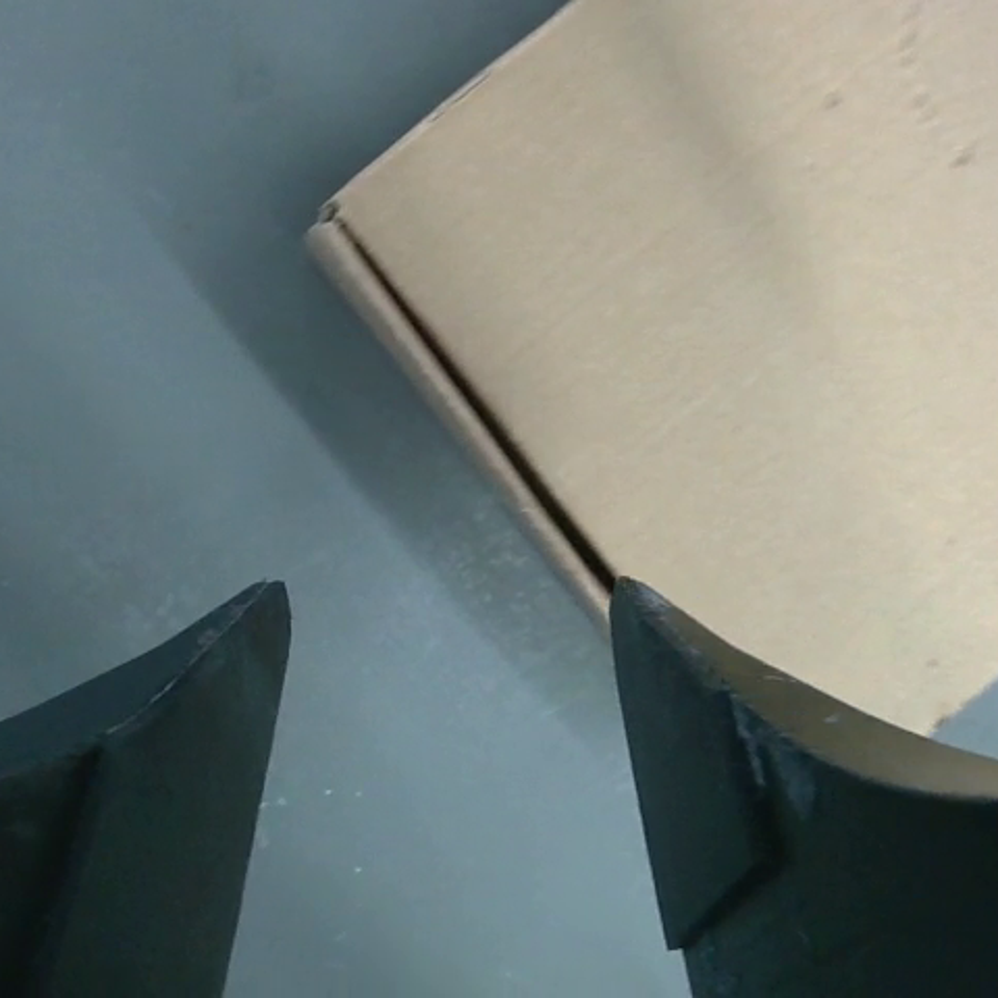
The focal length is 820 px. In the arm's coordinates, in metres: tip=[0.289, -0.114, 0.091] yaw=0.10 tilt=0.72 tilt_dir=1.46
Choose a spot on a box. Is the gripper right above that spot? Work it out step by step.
Box: pixel (732, 271)
Where the gripper would land: (401, 523)
Offset right in the picture ≈ 0.062 m
Offset up in the picture ≈ 0.062 m
Picture right, in the arm's axes = (cos(yaw), sin(yaw)) = (cos(0.10), sin(0.10)) = (0.995, 0.100)
Picture up, in the arm's axes = (-sin(yaw), cos(yaw)) = (-0.100, 0.995)
Move = offset right * picture right + offset up * picture up = 0.062 * (0.995, 0.100) + 0.062 * (-0.100, 0.995) = (0.055, 0.068) m
Goal = tip + move = (0.289, -0.114) + (0.055, 0.068) = (0.344, -0.046) m
Distance to move = sqrt(0.055^2 + 0.068^2) = 0.087 m
Lined up (within 0.02 m)? 0.087 >= 0.02, so no
